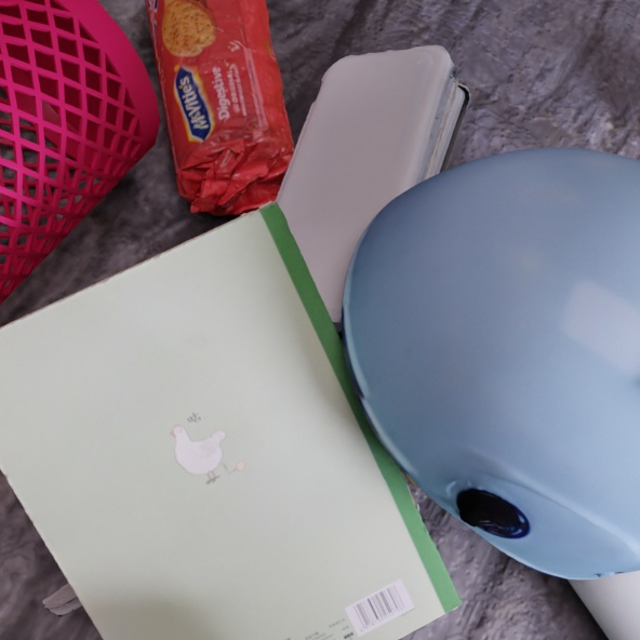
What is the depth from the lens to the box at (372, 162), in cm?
61.9
